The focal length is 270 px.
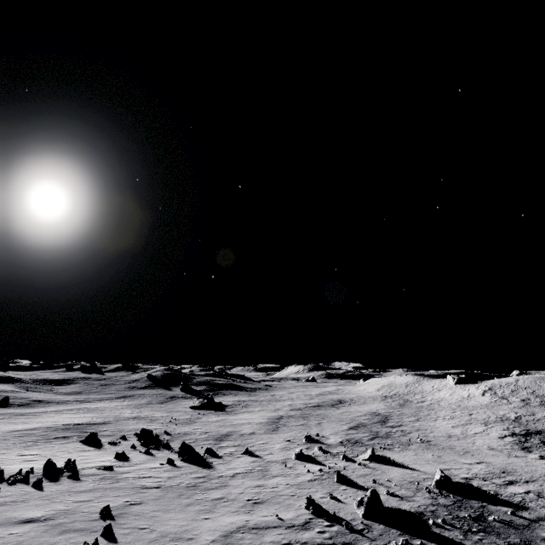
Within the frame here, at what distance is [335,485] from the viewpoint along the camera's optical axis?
19156 mm

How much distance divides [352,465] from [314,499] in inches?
348

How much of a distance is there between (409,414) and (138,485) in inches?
1953

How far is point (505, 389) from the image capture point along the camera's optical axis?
61.0 metres

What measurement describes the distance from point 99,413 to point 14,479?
137 ft

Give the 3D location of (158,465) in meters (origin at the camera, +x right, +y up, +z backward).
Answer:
(-9.43, -16.00, -22.61)

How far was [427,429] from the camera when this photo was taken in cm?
3888

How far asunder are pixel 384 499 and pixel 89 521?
16.3m

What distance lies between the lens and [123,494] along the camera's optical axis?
15.5 metres

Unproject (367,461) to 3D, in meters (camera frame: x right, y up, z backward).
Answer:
(8.62, -17.20, -24.73)

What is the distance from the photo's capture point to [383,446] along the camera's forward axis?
96.4ft

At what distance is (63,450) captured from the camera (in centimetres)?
2686

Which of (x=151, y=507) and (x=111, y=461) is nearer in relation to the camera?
(x=151, y=507)

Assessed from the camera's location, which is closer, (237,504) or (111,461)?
(237,504)

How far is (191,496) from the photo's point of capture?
630 inches

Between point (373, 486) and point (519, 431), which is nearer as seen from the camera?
point (373, 486)

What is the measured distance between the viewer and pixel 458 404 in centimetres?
5656

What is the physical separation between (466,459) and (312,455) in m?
14.6

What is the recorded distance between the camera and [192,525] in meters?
12.4

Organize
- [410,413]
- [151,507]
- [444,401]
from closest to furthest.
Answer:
[151,507] < [410,413] < [444,401]

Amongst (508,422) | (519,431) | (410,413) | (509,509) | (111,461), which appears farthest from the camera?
(410,413)

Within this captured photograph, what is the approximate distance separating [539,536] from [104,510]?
2130cm

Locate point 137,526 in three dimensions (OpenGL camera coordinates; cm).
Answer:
(-586, -1104, -1184)
